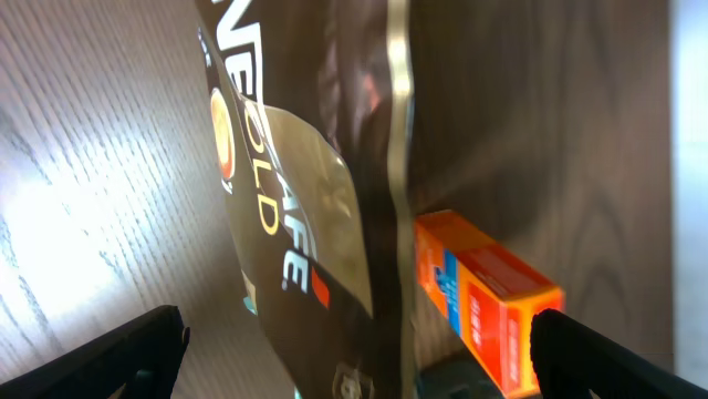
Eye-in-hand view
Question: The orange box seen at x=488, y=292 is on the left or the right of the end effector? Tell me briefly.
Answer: Right, I think.

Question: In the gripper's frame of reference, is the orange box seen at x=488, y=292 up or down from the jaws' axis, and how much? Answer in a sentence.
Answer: Move the gripper 7.0 cm down.

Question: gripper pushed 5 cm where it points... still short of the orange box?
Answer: yep

